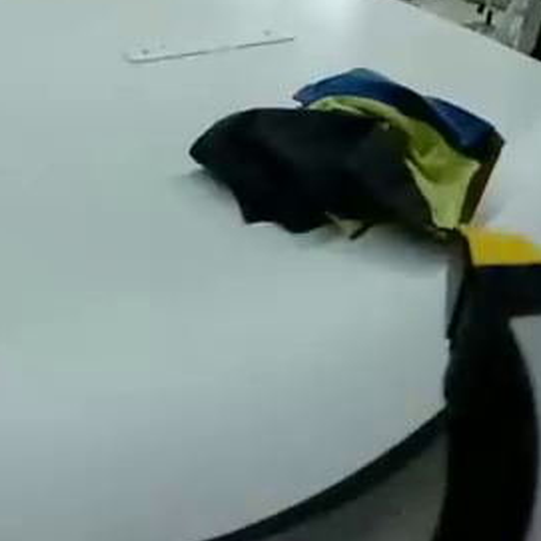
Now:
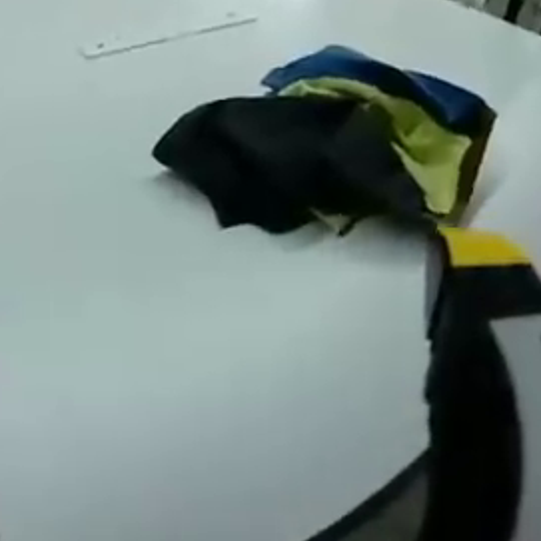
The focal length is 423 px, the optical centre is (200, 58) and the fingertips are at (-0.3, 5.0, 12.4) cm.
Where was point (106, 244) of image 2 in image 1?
[138, 233]
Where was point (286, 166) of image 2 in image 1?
[312, 173]
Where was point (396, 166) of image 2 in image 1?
[407, 181]
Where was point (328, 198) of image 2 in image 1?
[345, 205]
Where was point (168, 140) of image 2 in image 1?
[204, 142]
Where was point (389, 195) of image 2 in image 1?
[400, 206]
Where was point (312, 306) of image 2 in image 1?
[322, 299]
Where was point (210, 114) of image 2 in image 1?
[244, 121]
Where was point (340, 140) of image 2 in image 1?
[358, 154]
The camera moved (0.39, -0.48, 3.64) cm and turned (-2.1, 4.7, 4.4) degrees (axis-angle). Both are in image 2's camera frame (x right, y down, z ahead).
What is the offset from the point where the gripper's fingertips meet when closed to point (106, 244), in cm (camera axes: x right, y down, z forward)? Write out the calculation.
Same point in image 1: (138, 233)
Lens distortion: too large to triangulate
Depth by eye ≈ 28.8 cm
Right of the camera ≈ -7.0 cm
Down from the camera ≈ 13.9 cm
From the fingertips = (right, down, depth) − fingertips = (-7.0, 13.9, 28.8) − (-0.3, 5.0, 12.4) = (-6.7, 8.9, 16.4) cm
Between the fingers? no
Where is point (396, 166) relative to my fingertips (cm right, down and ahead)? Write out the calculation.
Same point in image 1: (407, 181)
Lens distortion: too large to triangulate
Depth by eye ≈ 29.9 cm
Right of the camera ≈ 15.4 cm
Down from the camera ≈ 8.5 cm
From the fingertips = (right, down, depth) − fingertips = (15.4, 8.5, 29.9) − (-0.3, 5.0, 12.4) = (15.7, 3.5, 17.5) cm
Between the fingers? no
